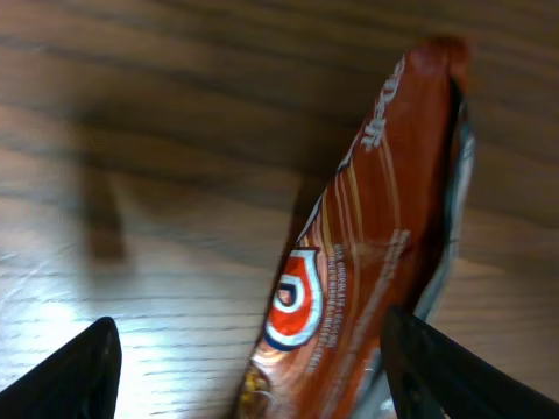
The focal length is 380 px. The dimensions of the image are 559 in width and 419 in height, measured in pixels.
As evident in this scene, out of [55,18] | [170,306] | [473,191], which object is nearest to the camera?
[55,18]

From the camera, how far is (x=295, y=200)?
12.9 cm

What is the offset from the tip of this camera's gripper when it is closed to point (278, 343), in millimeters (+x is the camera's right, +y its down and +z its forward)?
(10, 10, 31)

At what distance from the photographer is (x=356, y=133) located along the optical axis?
13.2 centimetres

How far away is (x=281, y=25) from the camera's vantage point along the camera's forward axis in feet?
0.39

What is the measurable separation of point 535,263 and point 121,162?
0.17 m

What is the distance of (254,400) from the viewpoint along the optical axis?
131 millimetres

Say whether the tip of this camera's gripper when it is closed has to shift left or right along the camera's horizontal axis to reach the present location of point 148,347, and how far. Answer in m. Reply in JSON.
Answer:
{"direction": "left", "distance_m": 0.033}

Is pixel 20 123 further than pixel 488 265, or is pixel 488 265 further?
pixel 488 265

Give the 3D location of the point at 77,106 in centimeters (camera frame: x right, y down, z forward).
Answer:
(-5.8, -3.0, 10.2)

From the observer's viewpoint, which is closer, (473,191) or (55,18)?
(55,18)

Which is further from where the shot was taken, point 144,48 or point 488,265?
point 488,265

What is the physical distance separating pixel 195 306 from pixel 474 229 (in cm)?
11.1

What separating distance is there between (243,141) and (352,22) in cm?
5.3

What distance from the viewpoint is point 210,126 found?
115 millimetres

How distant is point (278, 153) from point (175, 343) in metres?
0.07

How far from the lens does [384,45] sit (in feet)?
0.43

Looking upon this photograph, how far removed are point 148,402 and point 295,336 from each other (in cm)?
5.5

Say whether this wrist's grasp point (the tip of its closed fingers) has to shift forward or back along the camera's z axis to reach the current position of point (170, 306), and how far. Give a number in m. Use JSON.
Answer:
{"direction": "forward", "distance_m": 0.027}

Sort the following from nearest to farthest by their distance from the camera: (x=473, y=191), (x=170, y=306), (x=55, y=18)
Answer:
1. (x=55, y=18)
2. (x=170, y=306)
3. (x=473, y=191)

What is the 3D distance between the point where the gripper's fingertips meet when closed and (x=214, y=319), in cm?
3.5

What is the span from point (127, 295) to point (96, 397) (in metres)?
0.04

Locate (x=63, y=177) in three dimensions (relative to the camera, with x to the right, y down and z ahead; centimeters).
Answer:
(-6.3, -0.9, 10.4)

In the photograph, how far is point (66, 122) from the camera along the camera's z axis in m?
0.10

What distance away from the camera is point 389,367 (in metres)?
0.10

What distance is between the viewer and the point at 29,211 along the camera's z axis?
4.04 inches

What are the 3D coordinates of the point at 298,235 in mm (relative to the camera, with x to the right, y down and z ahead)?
(6, 9, 131)
